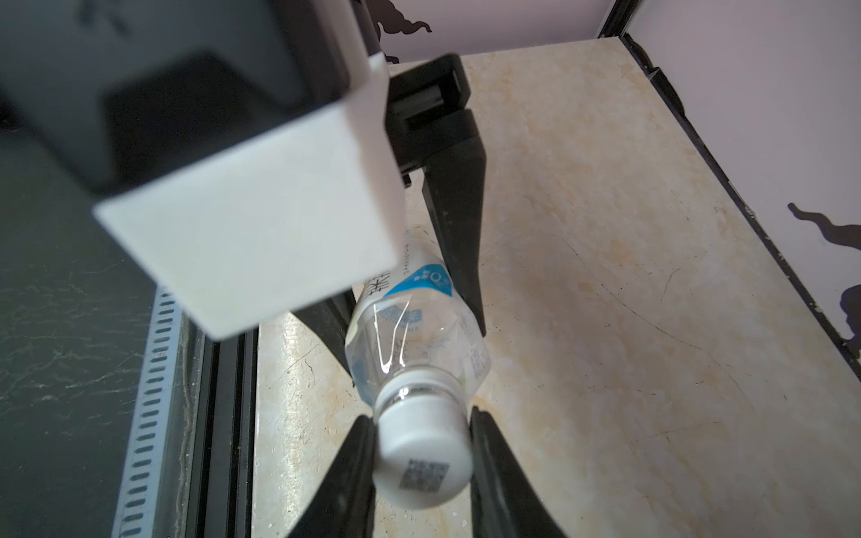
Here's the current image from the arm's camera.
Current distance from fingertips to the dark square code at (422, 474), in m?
0.012m
